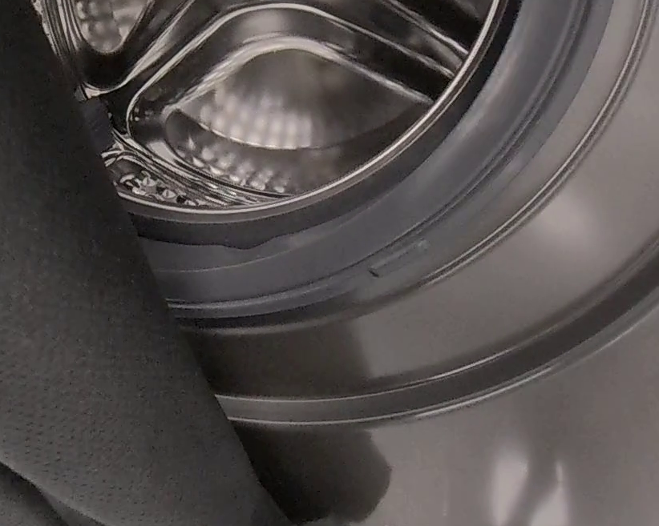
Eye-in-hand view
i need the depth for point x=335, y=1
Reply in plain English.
Point x=335, y=1 sits 0.355 meters from the camera.
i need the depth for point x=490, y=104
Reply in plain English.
Point x=490, y=104 sits 0.122 meters from the camera.
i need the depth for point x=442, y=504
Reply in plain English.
Point x=442, y=504 sits 0.219 meters from the camera.
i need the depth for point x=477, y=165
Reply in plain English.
Point x=477, y=165 sits 0.131 meters from the camera.
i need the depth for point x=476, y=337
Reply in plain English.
Point x=476, y=337 sits 0.163 meters from the camera.
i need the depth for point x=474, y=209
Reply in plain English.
Point x=474, y=209 sits 0.138 meters from the camera.
